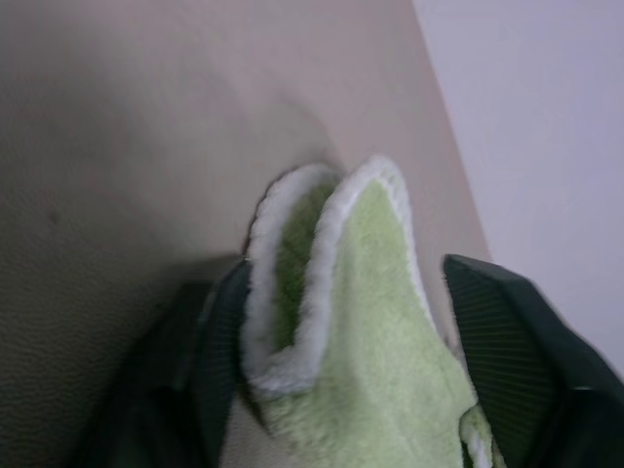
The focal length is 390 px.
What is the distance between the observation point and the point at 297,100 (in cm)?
15.4

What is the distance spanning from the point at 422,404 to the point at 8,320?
0.489 feet

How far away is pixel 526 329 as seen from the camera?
0.068 meters

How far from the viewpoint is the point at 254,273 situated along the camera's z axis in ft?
0.328

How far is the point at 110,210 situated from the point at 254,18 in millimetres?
100

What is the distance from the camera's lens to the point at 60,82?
7.4 centimetres

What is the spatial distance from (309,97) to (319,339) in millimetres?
114

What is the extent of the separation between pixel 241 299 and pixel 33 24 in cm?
6.8

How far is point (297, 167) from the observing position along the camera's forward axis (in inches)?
5.45

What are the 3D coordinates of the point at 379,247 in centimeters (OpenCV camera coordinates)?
(2.6, 0.4, 14.8)

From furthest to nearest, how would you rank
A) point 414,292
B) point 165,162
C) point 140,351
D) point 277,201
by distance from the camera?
1. point 414,292
2. point 277,201
3. point 165,162
4. point 140,351

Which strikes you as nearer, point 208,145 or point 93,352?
point 93,352

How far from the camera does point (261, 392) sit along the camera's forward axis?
83 mm

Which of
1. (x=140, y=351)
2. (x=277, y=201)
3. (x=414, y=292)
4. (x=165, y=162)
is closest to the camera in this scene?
(x=140, y=351)

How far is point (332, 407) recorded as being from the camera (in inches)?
3.59

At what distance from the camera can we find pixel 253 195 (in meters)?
0.114

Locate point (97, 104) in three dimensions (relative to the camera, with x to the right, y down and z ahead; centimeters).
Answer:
(-4.5, -2.8, 8.1)

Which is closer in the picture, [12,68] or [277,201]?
[12,68]

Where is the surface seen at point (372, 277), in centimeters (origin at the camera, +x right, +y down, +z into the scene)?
(2.2, 1.5, 14.1)

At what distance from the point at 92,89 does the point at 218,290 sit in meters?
0.050

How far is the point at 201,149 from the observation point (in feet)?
0.332

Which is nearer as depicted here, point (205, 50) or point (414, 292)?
point (205, 50)

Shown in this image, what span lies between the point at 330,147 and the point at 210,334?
11.6 centimetres
